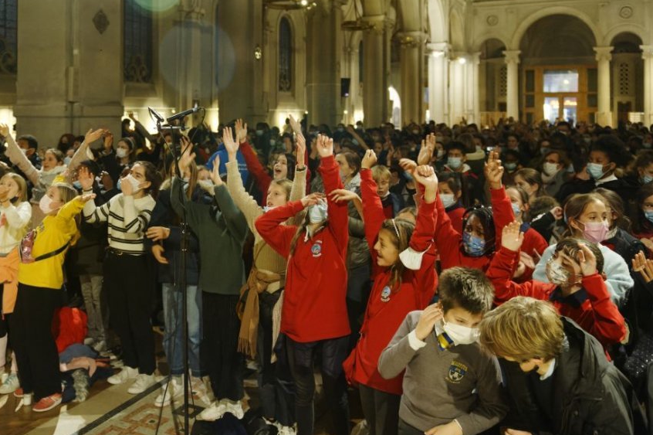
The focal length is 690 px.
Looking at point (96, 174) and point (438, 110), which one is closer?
point (96, 174)

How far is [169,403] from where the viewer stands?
4.87m

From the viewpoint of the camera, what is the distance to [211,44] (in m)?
19.7

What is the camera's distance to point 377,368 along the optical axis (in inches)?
130

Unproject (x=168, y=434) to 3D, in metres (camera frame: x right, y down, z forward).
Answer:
(-1.02, 1.40, 4.43)

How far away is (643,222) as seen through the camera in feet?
15.8

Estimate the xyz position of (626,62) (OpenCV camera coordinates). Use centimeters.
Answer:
(1414, -732, 3359)

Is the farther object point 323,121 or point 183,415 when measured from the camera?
point 323,121

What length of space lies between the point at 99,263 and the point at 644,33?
30.9m

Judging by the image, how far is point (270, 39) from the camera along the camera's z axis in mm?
23936

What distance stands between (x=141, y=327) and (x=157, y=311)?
4.03ft

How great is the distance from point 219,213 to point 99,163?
391cm

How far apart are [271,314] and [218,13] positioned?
1762 cm

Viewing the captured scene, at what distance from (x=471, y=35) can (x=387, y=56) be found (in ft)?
45.8

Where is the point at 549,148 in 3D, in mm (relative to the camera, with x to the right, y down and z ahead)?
(2950, -914, 9361)

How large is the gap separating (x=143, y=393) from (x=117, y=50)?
6202 millimetres

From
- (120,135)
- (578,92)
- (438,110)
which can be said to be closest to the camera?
(120,135)

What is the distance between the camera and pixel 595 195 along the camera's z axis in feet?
13.1

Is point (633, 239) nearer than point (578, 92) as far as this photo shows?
Yes

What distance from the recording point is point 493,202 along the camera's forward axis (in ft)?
12.5

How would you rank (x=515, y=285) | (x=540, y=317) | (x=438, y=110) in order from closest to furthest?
1. (x=540, y=317)
2. (x=515, y=285)
3. (x=438, y=110)

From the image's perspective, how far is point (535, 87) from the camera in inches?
1393

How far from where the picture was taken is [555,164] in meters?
7.84
